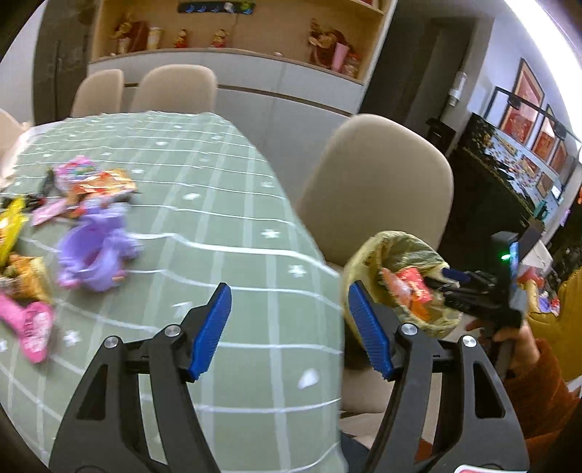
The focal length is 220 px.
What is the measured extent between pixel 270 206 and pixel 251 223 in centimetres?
4.3

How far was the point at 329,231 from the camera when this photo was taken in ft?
1.93

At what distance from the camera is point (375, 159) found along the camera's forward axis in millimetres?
501

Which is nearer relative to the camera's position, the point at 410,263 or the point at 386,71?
the point at 410,263

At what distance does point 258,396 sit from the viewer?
0.388 ft

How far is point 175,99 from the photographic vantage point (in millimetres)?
692

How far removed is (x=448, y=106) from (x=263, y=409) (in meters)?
2.34

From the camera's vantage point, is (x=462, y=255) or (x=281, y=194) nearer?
(x=281, y=194)

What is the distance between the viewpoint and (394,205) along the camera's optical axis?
533 millimetres

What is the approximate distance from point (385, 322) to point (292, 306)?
107mm

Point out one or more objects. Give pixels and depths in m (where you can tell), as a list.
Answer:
- yellow packet [9, 226]
- green checked tablecloth [218, 226]: 0.222 m
- pink wrapper [31, 323]
- purple wrapper [96, 251]: 0.123 m

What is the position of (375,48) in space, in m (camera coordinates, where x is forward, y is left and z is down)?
(0.777, -0.437, -0.924)

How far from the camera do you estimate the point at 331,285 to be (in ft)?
0.75

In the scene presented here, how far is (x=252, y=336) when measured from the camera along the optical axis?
15.0 centimetres

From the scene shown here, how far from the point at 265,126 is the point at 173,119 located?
0.73 meters

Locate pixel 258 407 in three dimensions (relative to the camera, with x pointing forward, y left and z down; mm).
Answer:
(112, 20, 115)

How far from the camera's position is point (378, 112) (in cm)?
232.2

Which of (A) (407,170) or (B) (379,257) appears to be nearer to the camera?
(B) (379,257)
